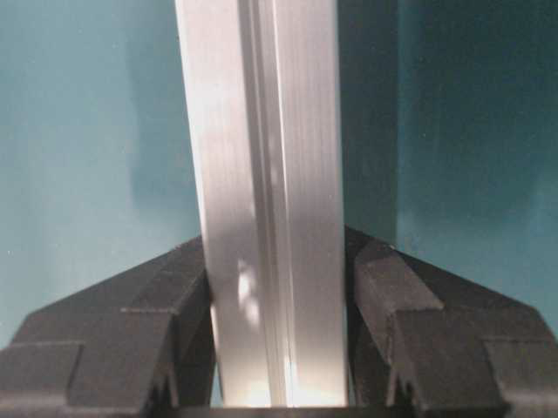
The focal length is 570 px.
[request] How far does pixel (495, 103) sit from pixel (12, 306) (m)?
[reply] 0.163
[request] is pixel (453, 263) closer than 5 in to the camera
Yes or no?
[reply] no
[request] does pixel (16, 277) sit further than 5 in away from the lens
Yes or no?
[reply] yes
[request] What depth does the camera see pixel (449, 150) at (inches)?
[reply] 6.4
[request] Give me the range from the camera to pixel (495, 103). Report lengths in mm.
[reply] 159
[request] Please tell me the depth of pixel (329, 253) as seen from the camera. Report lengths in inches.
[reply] 4.5
